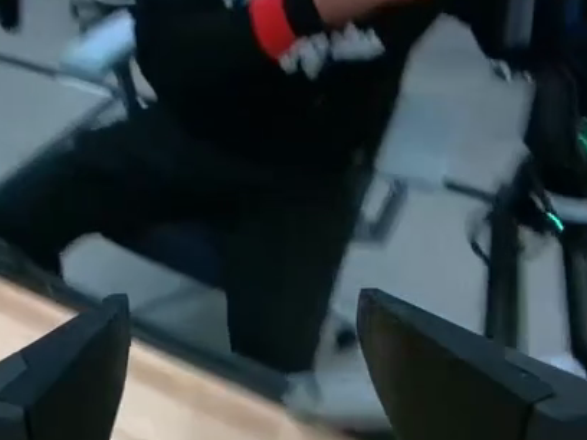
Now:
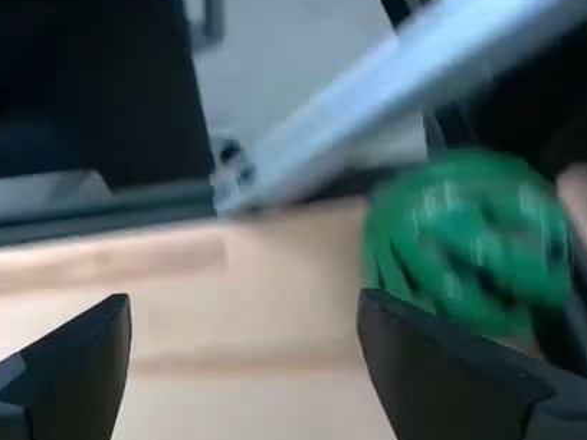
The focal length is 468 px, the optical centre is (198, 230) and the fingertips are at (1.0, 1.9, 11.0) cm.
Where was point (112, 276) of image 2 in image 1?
[199, 405]
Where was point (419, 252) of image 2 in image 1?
out of view
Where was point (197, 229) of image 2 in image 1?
[268, 408]
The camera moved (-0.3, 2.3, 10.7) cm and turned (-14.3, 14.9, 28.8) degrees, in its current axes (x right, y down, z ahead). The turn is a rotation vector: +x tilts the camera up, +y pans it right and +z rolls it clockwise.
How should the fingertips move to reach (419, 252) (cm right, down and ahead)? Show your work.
In image 1: out of view, so can't triangulate
Estimated depth ~ 13.7 cm
Right of the camera = (x - centre x) * depth / focal length = (419 - 198) * 13.7 / 468 = 6.5 cm
Down from the camera = (y - centre y) * depth / focal length = (252 - 230) * 13.7 / 468 = 0.6 cm
Offset = (right, down, depth) - fingertips = (6.5, 0.6, 13.7) - (1.0, 1.9, 11.0) = (5.5, -1.3, 2.7) cm
Between the fingers? no
